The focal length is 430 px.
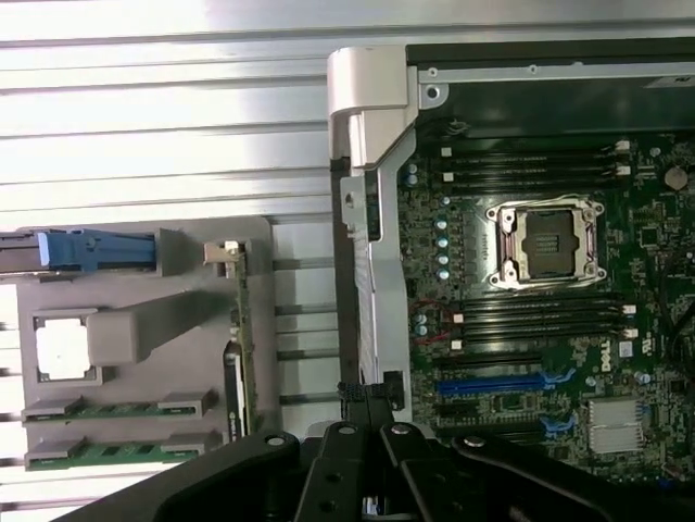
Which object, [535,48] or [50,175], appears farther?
[50,175]

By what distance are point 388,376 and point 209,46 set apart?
323mm

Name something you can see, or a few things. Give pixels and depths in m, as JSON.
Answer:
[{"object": "processor socket", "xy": [548, 241], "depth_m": 0.360}, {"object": "square silver processor", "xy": [62, 351], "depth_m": 0.350}, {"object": "tall upright card", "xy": [240, 347], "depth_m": 0.302}]

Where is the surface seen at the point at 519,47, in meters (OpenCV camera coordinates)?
(0.085, -0.107, 0.207)

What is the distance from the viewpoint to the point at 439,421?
0.36m

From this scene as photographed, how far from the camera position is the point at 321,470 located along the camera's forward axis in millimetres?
86

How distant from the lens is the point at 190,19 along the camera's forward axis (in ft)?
1.20

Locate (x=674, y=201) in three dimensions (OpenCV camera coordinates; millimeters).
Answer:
(284, -56, 366)

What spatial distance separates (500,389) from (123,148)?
38.4cm

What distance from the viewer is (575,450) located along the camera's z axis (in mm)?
369

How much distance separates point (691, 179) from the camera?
0.36m

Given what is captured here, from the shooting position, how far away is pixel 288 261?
37.5 cm

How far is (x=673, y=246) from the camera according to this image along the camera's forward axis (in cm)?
36.6

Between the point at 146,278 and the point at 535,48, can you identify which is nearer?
the point at 535,48

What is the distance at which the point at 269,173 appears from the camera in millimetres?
373

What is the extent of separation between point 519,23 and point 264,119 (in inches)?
9.37

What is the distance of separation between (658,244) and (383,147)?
0.30 meters

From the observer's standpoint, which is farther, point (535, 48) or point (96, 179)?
point (96, 179)
